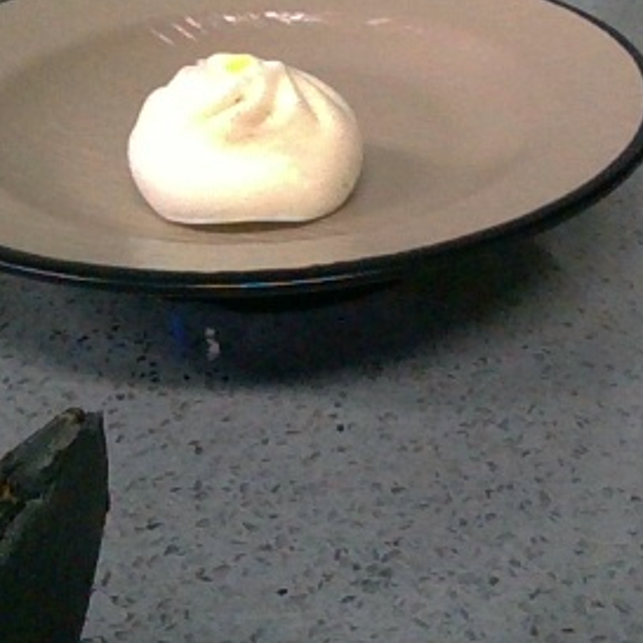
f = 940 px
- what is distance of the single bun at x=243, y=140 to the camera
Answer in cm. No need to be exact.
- About 22 centimeters
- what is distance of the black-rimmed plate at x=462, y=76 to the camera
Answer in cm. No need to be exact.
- About 32 centimeters
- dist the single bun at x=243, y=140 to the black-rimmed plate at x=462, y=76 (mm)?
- About 113 millimeters
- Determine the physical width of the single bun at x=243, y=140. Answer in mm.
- About 58 millimeters
